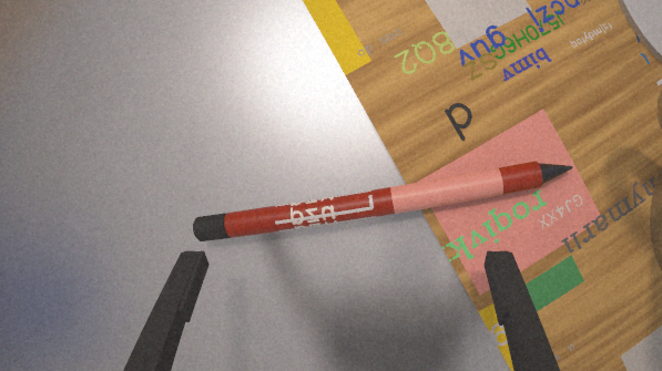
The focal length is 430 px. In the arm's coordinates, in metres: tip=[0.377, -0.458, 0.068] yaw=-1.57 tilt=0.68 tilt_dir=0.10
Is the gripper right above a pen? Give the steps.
Pen: at (377, 202)
Going straight down, the gripper lands at: (356, 247)
Gap right in the image: about 0.009 m
Gap up in the image: about 0.017 m
Image right, in the arm's axes = (cos(yaw), sin(yaw)) = (cos(-1.57), sin(-1.57)) = (0.001, -1.000)
Image up, in the arm's axes = (-sin(yaw), cos(yaw)) = (1.000, 0.001)
Move = gap right * image right + gap up * image up = 0.009 * (0.001, -1.000) + 0.017 * (1.000, 0.001) = (0.017, -0.009) m
Target = tip + move = (0.377, -0.458) + (0.017, -0.009) = (0.394, -0.467) m
Distance to move = sqrt(0.017^2 + (-0.009)^2) = 0.019 m
Lined up (within 0.02 m)? 0.019 < 0.02, so yes
